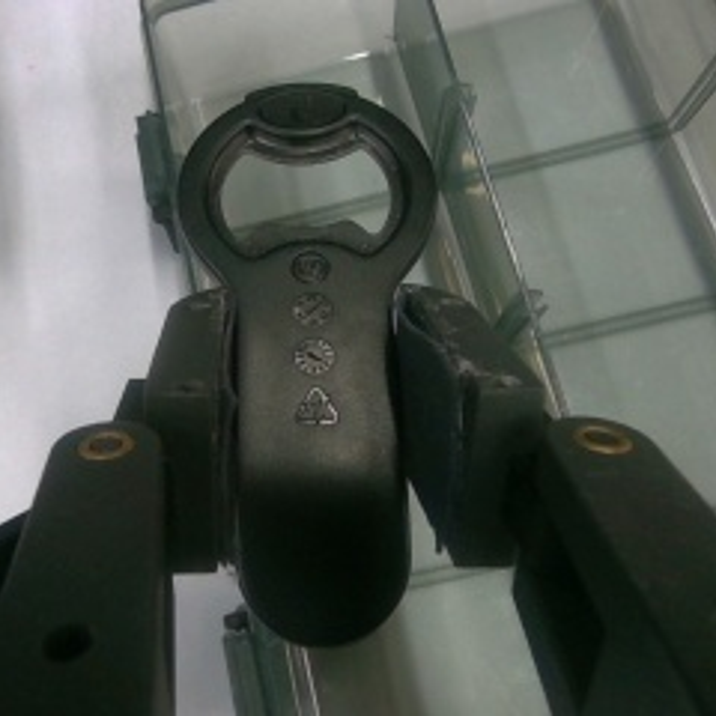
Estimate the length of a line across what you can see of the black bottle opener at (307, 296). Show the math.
Physical size ~ 8.3 cm
Edge pixels: (307, 85), (307, 642)
Size in the image = 642 - 85 = 557 px
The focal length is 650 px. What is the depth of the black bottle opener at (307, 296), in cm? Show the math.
Depth = focal length * physical size / size in the image = 650 * 8.3 / 557 = 9.7 cm
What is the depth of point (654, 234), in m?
0.164
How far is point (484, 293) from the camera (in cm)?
16.0
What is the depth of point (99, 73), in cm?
20.1
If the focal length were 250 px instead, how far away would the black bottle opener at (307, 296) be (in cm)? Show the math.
Depth = focal length * physical size / size in the image = 250 * 8.3 / 557 = 3.7 cm
